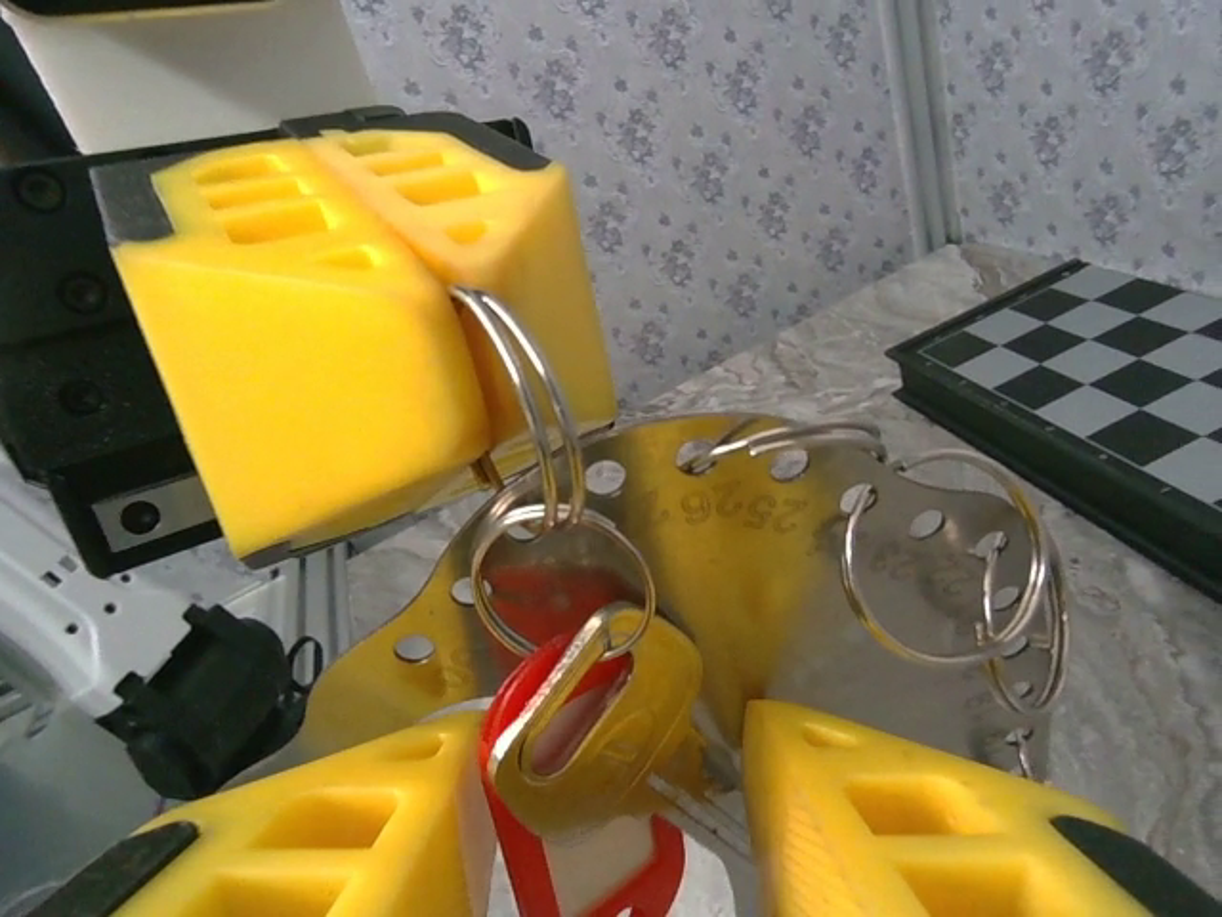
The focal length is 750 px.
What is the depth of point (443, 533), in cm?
68.8
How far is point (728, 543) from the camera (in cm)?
8.9
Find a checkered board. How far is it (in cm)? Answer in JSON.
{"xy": [1083, 377], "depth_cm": 48.4}
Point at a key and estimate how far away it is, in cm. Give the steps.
Location: (631, 744)
Edges: (492, 742), (697, 694)
Size in pixels = sqrt((697 - 492)^2 + (742 - 694)^2) = 211 px
Actual size ≈ 2.6 cm
Depth = focal length * actual size / size in pixels = 750 * 2.6 / 211 = 9.2 cm
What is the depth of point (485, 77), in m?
0.633
